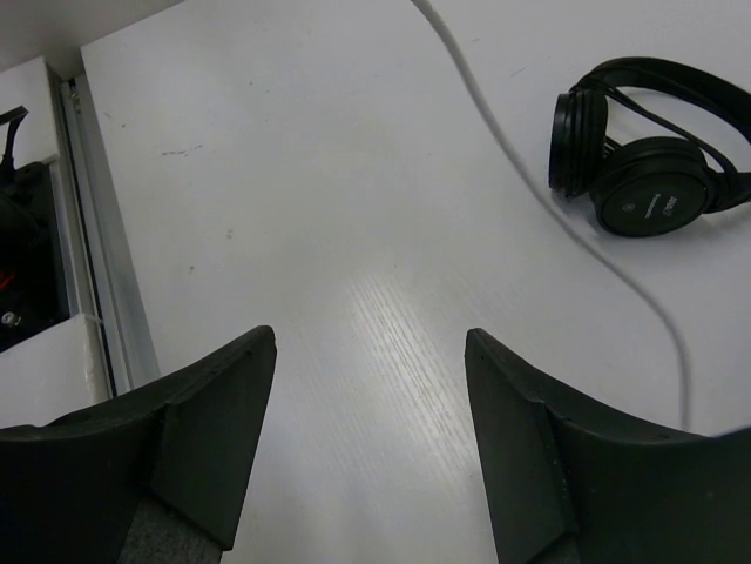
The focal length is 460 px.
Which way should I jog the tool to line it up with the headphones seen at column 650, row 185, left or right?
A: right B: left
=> A: right
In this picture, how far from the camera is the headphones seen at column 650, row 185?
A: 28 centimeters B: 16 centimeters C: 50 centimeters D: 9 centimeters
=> A: 28 centimeters
